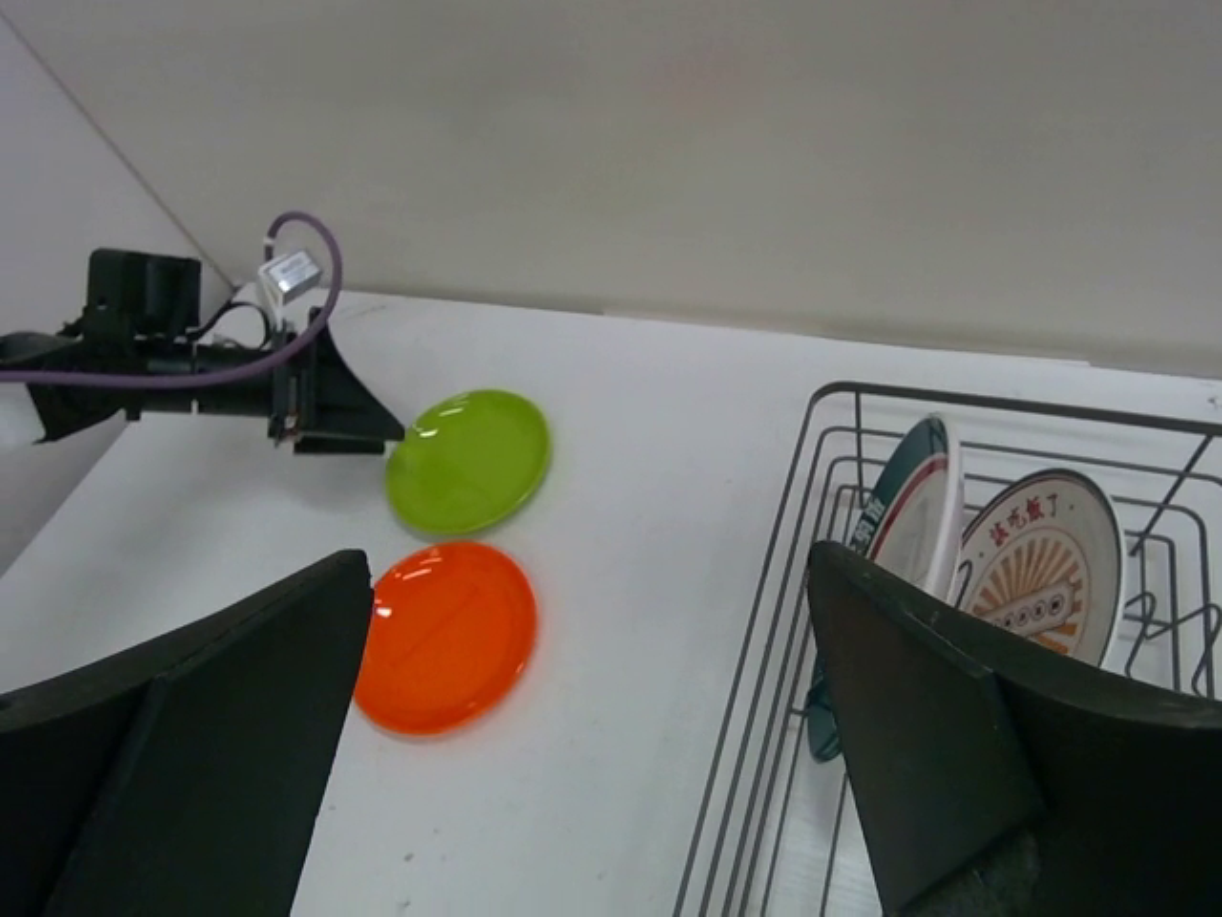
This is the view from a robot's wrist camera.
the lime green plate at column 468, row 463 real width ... 15 cm
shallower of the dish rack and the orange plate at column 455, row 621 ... the dish rack
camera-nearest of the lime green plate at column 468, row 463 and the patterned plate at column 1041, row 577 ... the patterned plate
